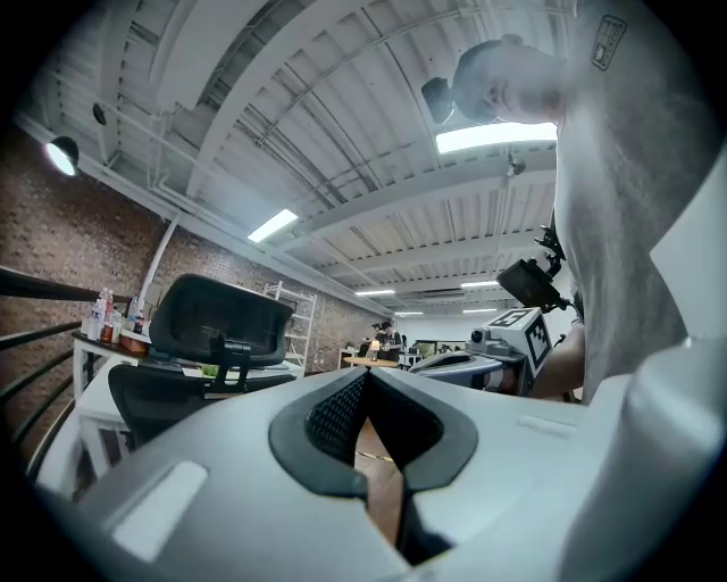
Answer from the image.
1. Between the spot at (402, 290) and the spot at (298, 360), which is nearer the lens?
Should be the spot at (298, 360).
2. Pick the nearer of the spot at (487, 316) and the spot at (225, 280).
The spot at (225, 280) sits closer.
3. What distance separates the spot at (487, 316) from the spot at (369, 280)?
Roughly 3.49 metres.
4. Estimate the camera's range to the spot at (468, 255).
I'd say 2.94 metres.
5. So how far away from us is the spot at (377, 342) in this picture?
Approximately 3.23 metres.
